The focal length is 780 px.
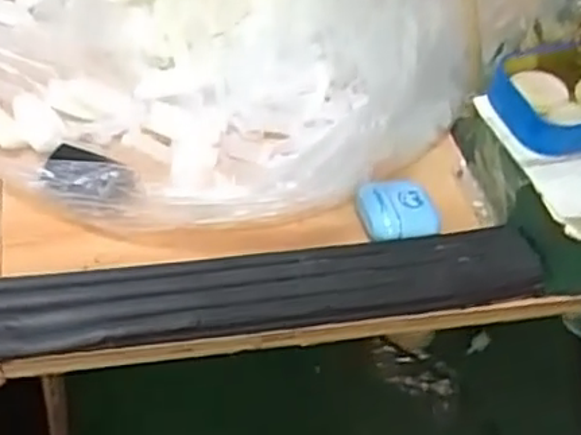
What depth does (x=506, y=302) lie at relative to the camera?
17.62 inches

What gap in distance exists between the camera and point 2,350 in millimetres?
360

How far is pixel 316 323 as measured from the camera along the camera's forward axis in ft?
1.346

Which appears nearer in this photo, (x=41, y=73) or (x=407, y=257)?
(x=407, y=257)

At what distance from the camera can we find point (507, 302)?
448mm

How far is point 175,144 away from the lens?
19.54 inches

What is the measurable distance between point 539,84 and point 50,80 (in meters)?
0.322

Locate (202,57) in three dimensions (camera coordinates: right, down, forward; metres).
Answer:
(-0.062, -0.114, 0.543)

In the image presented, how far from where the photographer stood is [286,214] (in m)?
0.463

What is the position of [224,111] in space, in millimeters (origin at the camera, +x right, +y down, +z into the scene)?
(-44, -72, 518)

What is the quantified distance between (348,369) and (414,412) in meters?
0.123

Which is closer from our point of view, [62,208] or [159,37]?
[62,208]

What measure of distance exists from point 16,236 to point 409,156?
0.885ft

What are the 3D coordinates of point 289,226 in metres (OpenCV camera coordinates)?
(-0.001, 0.005, 0.465)

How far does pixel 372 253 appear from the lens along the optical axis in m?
0.439

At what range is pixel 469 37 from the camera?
1.874 feet

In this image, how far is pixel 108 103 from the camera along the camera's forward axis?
1.614ft

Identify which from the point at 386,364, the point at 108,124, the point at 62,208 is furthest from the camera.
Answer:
the point at 386,364

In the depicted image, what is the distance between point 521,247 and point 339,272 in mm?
109

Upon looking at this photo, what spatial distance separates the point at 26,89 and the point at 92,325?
198 mm

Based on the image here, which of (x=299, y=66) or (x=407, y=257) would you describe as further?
(x=299, y=66)

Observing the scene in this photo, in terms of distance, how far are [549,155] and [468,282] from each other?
0.341 feet

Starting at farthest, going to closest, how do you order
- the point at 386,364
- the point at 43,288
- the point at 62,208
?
the point at 386,364
the point at 62,208
the point at 43,288
